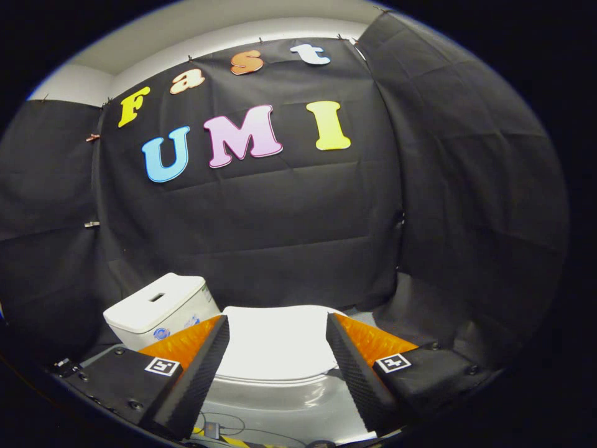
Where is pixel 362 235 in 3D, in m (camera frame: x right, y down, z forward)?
(0.319, 0.062, 0.972)

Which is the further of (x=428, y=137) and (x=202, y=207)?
(x=202, y=207)

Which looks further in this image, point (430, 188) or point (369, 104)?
point (369, 104)

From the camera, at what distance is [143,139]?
0.856 meters

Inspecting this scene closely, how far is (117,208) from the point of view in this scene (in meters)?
0.901

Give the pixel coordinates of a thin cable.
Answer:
(227,428)

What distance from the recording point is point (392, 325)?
99.6cm

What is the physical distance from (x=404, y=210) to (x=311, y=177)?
1.723ft

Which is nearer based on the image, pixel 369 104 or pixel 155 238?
pixel 369 104

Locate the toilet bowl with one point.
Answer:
(280, 404)

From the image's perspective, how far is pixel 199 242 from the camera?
3.141 feet

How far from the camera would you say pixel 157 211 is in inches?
36.24

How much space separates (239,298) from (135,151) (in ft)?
3.934

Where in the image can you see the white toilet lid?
(277, 346)

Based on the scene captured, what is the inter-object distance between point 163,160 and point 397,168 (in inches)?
48.39

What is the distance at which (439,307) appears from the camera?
2.354ft

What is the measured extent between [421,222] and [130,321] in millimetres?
1171

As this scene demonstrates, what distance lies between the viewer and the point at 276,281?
99.5 centimetres

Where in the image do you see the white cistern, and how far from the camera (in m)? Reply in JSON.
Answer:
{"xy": [159, 308], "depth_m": 0.395}

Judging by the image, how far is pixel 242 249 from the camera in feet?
3.157

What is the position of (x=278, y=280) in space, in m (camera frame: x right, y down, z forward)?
(-0.096, 0.331, 0.994)
